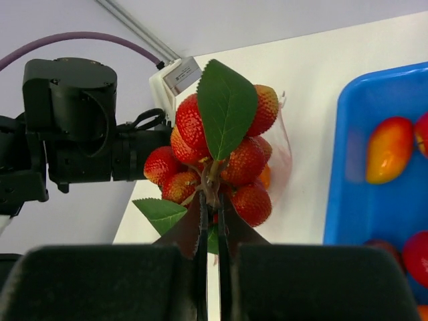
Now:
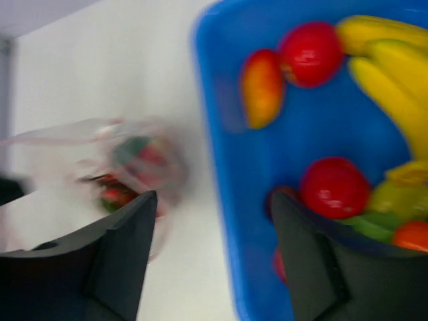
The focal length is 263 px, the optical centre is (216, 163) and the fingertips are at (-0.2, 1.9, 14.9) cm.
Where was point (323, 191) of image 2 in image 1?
[424, 260]
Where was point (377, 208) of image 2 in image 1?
out of view
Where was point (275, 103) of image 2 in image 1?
[399, 167]
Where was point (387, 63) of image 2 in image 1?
out of view
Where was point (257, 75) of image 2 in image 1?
[388, 138]
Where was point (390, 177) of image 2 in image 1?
out of view
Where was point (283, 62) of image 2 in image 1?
[416, 133]
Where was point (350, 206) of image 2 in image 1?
out of view
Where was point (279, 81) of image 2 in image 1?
[409, 149]
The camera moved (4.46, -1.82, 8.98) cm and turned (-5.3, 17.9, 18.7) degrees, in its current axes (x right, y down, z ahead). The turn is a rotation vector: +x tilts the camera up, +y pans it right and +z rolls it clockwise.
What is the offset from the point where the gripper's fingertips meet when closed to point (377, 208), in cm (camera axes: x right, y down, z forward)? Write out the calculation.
Match in image 1: out of view, so can't triangulate
Depth by eye ≈ 28.7 cm
Right of the camera ≈ 17.8 cm
Down from the camera ≈ 5.0 cm
From the fingertips = (right, down, depth) − fingertips = (17.8, 5.0, 28.7) − (-0.2, 1.9, 14.9) = (18.0, 3.1, 13.8) cm
Would closing now pinch that exact spot? no
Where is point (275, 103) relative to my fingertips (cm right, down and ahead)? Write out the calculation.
Match in image 1: (399, 167)
Lens distortion: small, but the point shifts too little to triangulate reliably
Depth by eye ≈ 36.0 cm
Right of the camera = (x − centre x) × depth / focal length = (275 − 216) × 36.0 / 263 = 8.1 cm
Down from the camera = (y − centre y) × depth / focal length = (103 − 163) × 36.0 / 263 = -8.2 cm
From the fingertips = (right, down, depth) − fingertips = (8.1, -8.2, 36.0) − (-0.2, 1.9, 14.9) = (8.3, -10.1, 21.1) cm
Would closing now pinch that exact spot? no
